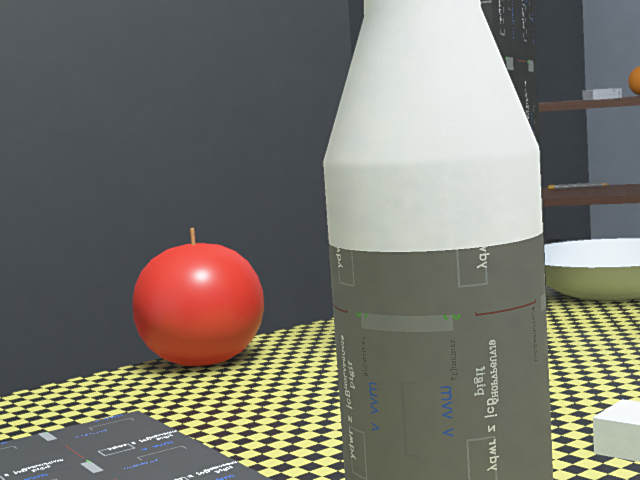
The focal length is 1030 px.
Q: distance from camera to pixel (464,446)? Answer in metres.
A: 0.268 m
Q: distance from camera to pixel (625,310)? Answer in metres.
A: 0.708 m
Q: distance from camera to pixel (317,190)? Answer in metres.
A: 1.150 m
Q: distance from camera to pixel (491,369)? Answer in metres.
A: 0.267 m
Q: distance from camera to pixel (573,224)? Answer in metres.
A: 4.950 m
